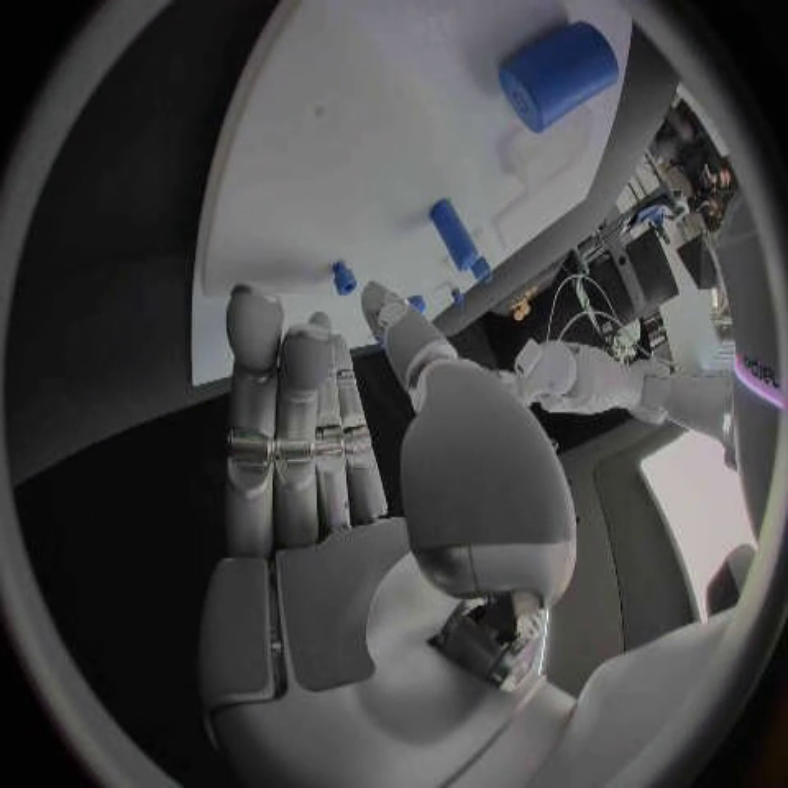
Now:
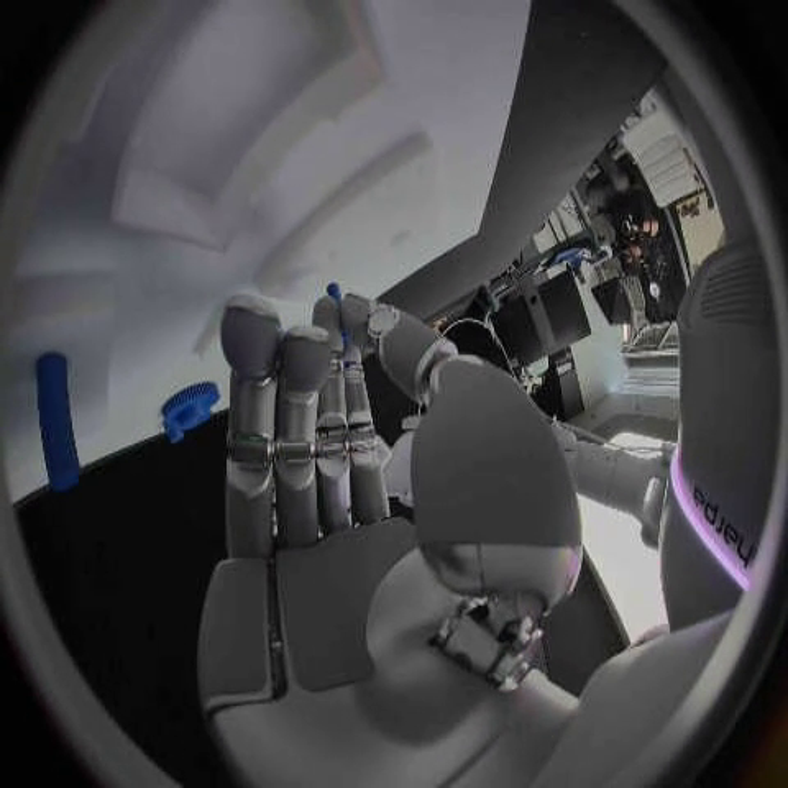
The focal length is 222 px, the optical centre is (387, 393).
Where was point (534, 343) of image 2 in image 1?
[627, 306]
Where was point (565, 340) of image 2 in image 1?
[656, 304]
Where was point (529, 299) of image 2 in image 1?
[618, 260]
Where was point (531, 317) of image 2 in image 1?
[621, 279]
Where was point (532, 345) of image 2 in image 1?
[625, 308]
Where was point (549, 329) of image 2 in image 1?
[640, 291]
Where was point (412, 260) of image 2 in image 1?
[551, 219]
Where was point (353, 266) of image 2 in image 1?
[529, 219]
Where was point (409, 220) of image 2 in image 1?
[560, 194]
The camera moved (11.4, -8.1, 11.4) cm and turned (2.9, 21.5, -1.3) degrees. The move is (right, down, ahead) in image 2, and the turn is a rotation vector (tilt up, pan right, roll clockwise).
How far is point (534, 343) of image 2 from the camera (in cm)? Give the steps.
Same point in image 1: (627, 306)
Lens distortion: too large to triangulate
Depth: about 106.4 cm
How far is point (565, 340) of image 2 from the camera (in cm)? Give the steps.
Same point in image 1: (656, 304)
Lens distortion: too large to triangulate
Depth: about 98.7 cm
